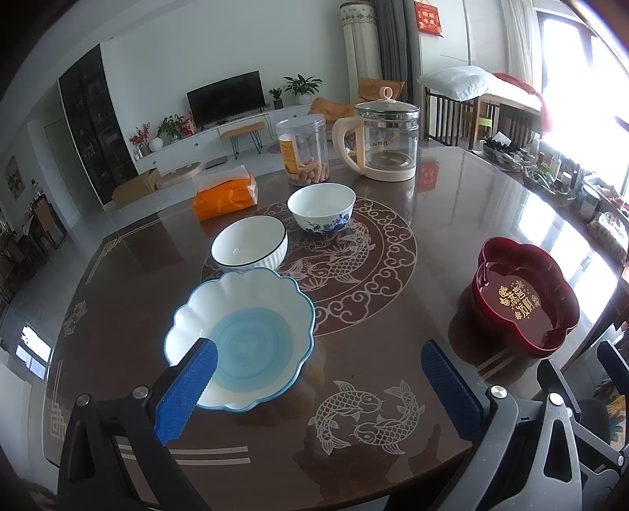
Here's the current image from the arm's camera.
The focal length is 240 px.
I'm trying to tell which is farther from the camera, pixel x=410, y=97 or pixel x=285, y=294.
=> Pixel x=410, y=97
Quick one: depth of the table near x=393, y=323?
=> 279 millimetres
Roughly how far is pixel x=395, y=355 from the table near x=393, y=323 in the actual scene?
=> 43 millimetres
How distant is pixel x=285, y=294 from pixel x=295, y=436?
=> 162 millimetres
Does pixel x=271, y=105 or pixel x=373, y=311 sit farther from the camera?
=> Pixel x=271, y=105
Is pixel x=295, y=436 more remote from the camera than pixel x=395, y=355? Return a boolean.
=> False
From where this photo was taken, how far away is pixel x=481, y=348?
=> 232 millimetres
